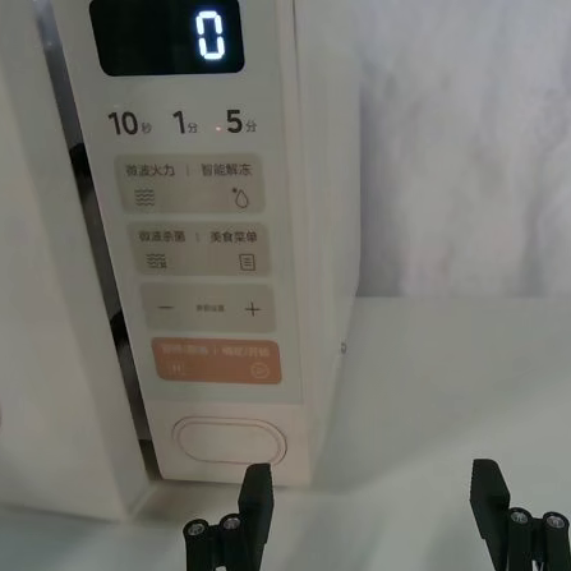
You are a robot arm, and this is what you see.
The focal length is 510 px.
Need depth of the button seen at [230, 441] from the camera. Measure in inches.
9.6 in

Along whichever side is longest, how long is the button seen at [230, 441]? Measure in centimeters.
5.6 cm

